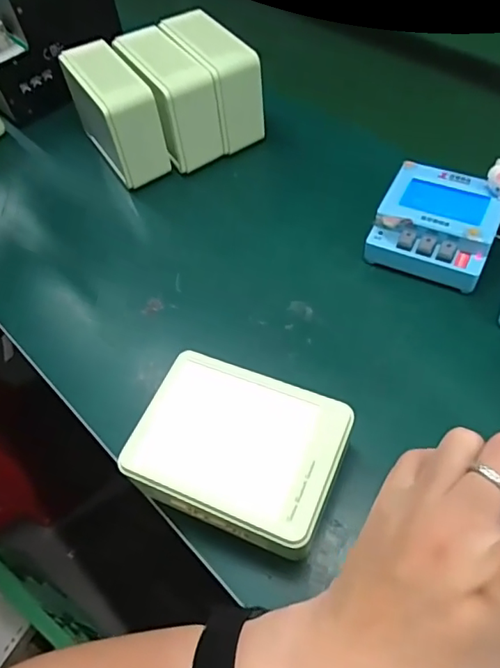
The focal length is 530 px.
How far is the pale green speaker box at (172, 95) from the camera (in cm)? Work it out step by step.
Edges: (144, 28), (213, 160)
Real size ≈ 16.8 cm
Size in the image = sqrt((213 - 144)^2 + (160 - 28)^2) = 149 px
Distance = focal length * real size / size in the image = 530 * 16.8 / 149 = 59.8 cm
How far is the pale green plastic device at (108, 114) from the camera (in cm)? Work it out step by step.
Edges: (91, 42), (146, 184)
Real size ≈ 16.9 cm
Size in the image = sqrt((146 - 91)^2 + (184 - 42)^2) = 152 px
Distance = focal length * real size / size in the image = 530 * 16.9 / 152 = 58.9 cm
